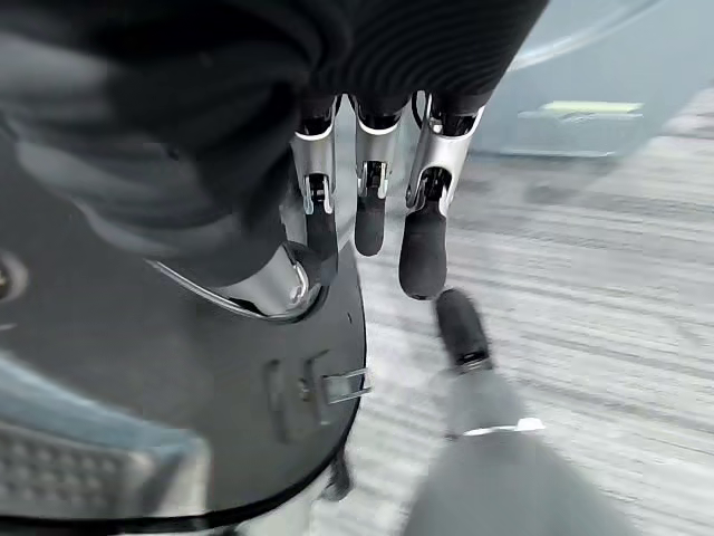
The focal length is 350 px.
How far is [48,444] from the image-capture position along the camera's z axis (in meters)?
0.10

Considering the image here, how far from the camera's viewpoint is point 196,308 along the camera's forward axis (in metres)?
0.14

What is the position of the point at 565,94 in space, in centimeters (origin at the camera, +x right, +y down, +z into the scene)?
(24.9, -21.0, 39.3)

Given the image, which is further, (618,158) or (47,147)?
(618,158)

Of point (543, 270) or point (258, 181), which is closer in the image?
point (258, 181)

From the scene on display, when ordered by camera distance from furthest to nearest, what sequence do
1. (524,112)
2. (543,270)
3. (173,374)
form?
(543,270), (524,112), (173,374)

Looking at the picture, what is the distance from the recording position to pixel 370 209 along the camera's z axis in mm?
160

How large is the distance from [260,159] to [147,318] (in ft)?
0.30

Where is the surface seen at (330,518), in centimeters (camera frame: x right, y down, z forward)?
(-1.4, 38.6, 58.8)

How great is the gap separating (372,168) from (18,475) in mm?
145

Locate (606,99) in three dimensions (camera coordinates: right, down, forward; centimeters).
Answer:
(29.5, -20.4, 39.2)

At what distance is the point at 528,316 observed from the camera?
0.54 m

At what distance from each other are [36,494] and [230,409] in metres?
0.06

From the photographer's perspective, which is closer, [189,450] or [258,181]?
[258,181]

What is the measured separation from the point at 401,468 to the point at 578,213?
480 millimetres

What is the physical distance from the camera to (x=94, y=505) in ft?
0.34

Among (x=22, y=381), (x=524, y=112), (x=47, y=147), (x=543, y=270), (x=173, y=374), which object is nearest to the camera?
(x=47, y=147)

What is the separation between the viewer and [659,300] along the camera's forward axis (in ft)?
1.63

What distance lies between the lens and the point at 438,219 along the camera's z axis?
0.13m

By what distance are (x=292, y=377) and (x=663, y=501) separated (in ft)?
1.95

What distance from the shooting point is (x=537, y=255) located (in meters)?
0.55

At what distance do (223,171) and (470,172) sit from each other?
60.9 cm

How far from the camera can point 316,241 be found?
0.523ft
